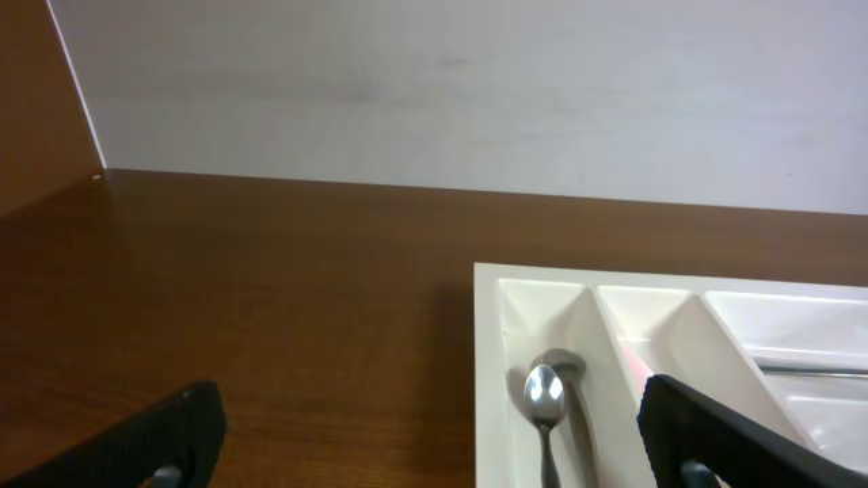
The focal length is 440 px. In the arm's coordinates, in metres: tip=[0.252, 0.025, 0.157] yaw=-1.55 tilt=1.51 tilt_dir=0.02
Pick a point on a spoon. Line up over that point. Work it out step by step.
Spoon: at (544, 387)
Where the gripper would land: below the picture
Gap right in the picture ≈ 0.078 m
Gap up in the picture ≈ 0.140 m
Picture right, in the arm's axes = (cos(yaw), sin(yaw)) = (cos(-1.55), sin(-1.55)) = (0.021, -1.000)
Picture up, in the arm's axes = (-sin(yaw), cos(yaw)) = (1.000, 0.021)
Move = gap right × picture right + gap up × picture up = 0.078 × (0.021, -1.000) + 0.140 × (1.000, 0.021) = (0.142, -0.075) m
Target = tip + move = (0.252, 0.025) + (0.142, -0.075) = (0.394, -0.050) m
Length of the move = √(0.142² + (-0.075)²) = 0.161 m
Lined up already (within 0.02 m)? 0.161 ≥ 0.02, so no
